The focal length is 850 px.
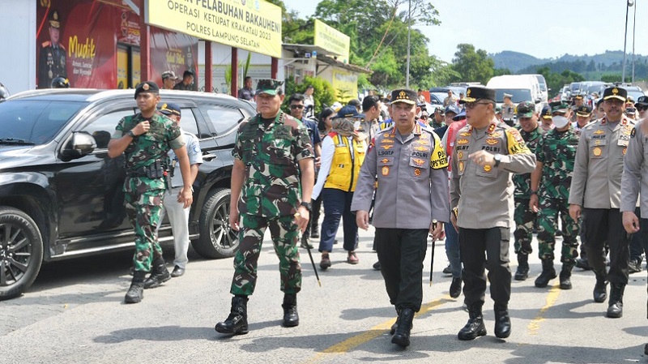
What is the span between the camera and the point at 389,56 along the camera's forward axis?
7025 centimetres

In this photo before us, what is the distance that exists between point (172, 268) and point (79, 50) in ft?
33.0

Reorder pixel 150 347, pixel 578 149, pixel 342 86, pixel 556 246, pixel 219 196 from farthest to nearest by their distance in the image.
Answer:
pixel 342 86, pixel 556 246, pixel 219 196, pixel 578 149, pixel 150 347

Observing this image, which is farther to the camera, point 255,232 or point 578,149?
point 578,149

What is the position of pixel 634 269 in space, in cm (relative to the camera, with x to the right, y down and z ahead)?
(360, 101, 988)

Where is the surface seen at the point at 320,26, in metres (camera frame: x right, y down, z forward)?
(-0.14, -5.84, 32.03)

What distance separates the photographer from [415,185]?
6469 mm

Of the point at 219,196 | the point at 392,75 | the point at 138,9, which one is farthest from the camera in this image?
the point at 392,75

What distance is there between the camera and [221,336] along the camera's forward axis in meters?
6.48

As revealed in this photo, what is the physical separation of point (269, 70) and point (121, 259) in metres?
23.0

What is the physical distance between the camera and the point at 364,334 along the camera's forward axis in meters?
6.63

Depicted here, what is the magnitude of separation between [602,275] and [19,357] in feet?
16.9

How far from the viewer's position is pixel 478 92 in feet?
21.2

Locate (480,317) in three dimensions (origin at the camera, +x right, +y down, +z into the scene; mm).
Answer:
(1208, 1043, 6578)

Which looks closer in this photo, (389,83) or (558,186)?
(558,186)

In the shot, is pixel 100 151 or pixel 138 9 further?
pixel 138 9

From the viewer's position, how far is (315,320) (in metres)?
7.05

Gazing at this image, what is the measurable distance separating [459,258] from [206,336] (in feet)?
9.21

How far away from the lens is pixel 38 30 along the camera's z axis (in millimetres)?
16375

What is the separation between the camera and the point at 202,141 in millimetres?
9695

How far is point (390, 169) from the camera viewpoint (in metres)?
6.58

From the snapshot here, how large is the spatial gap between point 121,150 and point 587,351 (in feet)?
14.1

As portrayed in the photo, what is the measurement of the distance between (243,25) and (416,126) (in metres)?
14.1
